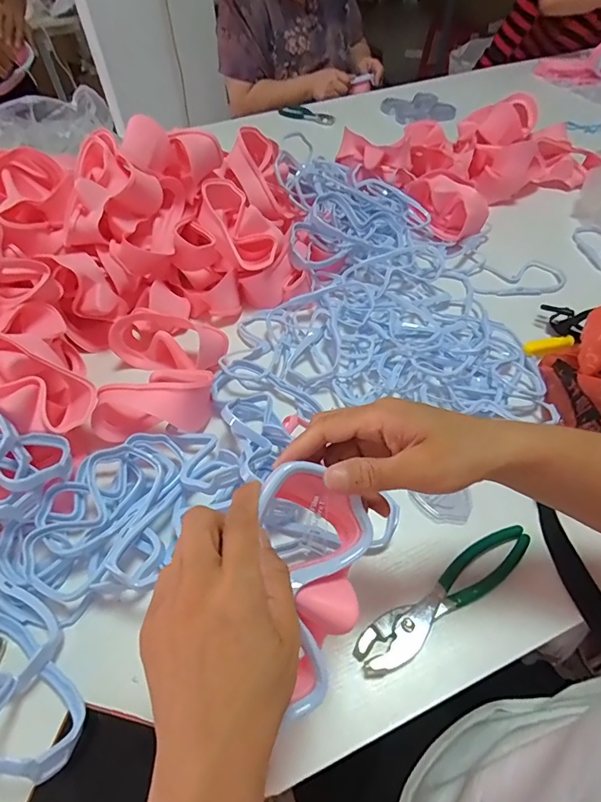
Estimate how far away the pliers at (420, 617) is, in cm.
40.5
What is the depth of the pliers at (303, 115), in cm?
109.9
